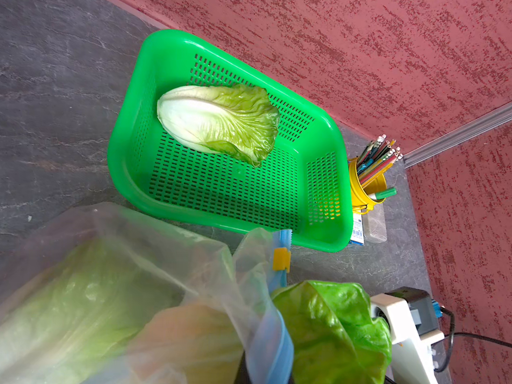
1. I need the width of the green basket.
Around 37.1cm
